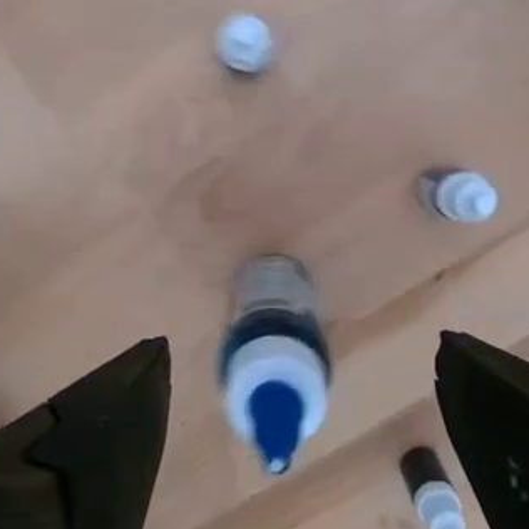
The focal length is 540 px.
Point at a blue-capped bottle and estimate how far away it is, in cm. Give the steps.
Position in the image: (275, 357)
Edge pixels: (221, 364), (328, 364)
Apparent size = 328 - 221 = 107 px
Real size: about 3.2 cm
Depth = focal length * real size / apparent size = 540 * 3.2 / 107 = 16.1 cm
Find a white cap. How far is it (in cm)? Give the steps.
Position in the image: (246, 44)
Edge pixels: (245, 14), (245, 71)
Apparent size = 71 - 14 = 57 px
Real size: about 2.0 cm
Depth = focal length * real size / apparent size = 540 * 2.0 / 57 = 18.9 cm
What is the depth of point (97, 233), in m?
0.237
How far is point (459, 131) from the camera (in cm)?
22.7
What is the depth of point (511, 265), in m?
0.239
